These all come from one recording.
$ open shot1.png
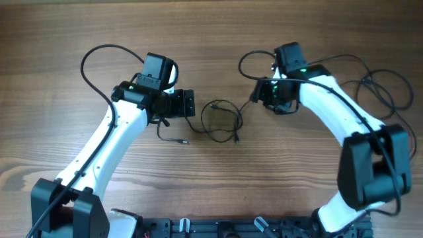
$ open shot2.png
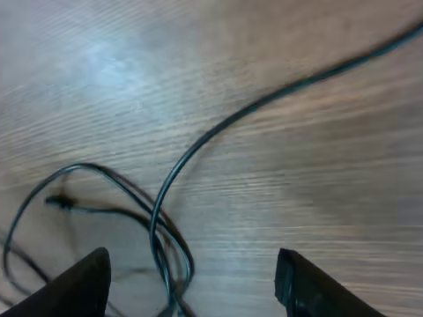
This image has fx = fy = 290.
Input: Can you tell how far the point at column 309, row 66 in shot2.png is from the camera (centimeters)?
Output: 11.6 centimeters.
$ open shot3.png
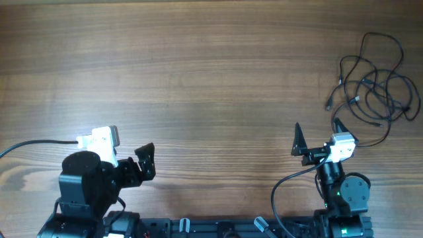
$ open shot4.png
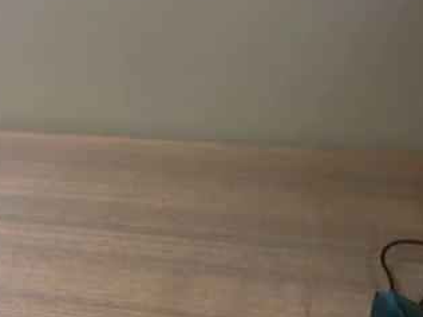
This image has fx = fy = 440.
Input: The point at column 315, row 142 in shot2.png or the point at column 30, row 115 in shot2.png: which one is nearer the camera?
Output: The point at column 315, row 142 in shot2.png.
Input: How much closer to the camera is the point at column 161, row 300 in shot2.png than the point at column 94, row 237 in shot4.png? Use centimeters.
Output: 22.1 centimeters.
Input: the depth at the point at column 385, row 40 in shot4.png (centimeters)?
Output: 58.7 centimeters.
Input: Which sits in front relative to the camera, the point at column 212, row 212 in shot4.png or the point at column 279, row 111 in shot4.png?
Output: The point at column 212, row 212 in shot4.png.
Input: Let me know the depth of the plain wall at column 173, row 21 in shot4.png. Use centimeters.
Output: 58.1 centimeters.
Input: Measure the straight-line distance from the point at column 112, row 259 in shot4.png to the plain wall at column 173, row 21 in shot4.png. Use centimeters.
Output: 33.7 centimeters.
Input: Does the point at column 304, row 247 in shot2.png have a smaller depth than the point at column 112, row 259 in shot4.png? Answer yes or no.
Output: Yes.
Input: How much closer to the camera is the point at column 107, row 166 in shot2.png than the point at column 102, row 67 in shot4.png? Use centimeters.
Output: 43.7 centimeters.
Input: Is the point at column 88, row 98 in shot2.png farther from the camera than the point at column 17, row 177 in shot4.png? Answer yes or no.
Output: No.
